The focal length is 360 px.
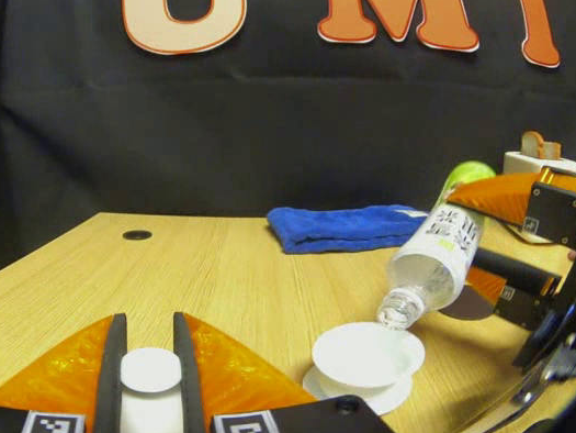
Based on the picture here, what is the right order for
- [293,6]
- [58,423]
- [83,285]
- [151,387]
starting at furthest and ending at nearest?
[293,6]
[83,285]
[151,387]
[58,423]

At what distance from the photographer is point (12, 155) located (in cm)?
62.8

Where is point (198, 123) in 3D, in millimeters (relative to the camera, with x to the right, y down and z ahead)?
(-181, -218, 687)

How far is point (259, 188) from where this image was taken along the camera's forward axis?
0.740m

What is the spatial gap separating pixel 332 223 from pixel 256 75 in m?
0.359

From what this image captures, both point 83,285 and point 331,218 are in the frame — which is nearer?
point 83,285

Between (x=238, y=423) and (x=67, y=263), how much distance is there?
1.641ft

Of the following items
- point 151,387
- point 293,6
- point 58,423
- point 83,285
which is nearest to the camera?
point 58,423

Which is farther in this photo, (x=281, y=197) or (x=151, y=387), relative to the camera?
(x=281, y=197)

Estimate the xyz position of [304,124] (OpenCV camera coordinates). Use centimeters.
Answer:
(4.1, -20.5, 69.6)

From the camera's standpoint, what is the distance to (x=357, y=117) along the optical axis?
69.4 centimetres

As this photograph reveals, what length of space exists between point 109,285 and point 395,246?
479mm

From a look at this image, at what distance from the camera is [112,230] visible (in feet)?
2.099

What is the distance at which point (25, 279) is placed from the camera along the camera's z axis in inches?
14.60

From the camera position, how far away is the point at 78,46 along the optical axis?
60.9 cm

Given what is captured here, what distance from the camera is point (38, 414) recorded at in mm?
59

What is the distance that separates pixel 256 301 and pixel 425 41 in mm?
641

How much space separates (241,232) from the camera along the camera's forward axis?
2.259ft

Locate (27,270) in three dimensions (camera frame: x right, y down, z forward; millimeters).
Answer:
(-359, 105, 398)

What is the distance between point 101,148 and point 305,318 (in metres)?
0.614

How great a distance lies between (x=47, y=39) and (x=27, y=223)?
0.552m

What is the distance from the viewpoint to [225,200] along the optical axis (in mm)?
748
